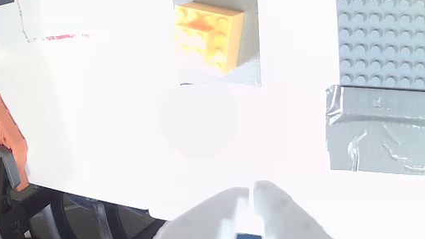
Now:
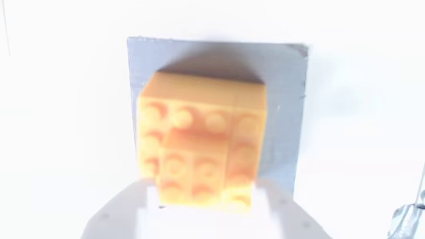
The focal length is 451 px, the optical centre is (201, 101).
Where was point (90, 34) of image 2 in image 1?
out of view
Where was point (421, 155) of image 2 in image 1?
[334, 48]
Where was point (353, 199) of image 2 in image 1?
[296, 78]
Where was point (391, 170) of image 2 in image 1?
[316, 58]
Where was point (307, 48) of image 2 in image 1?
out of view
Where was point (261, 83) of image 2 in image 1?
[235, 6]
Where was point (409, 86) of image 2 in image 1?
[316, 3]
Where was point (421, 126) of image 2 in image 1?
[329, 28]
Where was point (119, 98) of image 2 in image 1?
[170, 20]
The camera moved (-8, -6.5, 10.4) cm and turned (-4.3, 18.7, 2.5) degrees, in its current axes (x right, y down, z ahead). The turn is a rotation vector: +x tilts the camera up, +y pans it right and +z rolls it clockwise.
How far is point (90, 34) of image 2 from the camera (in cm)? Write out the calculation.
In image 1: out of view, so can't triangulate
Depth: about 13.2 cm
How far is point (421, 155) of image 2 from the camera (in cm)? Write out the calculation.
In image 1: (334, 48)
Lens distortion: too large to triangulate
Depth: about 13.1 cm
